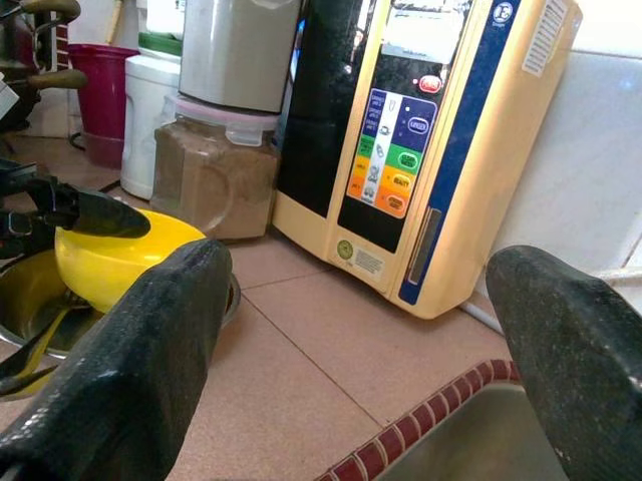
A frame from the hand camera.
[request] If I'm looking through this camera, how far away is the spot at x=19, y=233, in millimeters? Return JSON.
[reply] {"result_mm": 232}
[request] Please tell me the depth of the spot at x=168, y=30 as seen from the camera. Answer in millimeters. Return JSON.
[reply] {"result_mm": 461}
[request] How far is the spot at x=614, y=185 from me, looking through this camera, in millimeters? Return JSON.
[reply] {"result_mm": 379}
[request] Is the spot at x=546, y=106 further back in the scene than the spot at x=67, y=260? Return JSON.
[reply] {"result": true}
